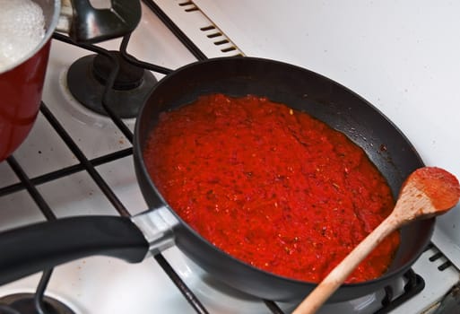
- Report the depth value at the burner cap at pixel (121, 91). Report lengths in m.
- 0.824m
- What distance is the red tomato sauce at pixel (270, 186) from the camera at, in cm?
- 74.7cm
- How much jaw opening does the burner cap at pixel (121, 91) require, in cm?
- 7.6cm
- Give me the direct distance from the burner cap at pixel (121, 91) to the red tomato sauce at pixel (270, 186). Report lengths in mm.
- 174mm
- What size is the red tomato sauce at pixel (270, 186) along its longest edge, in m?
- 0.223m
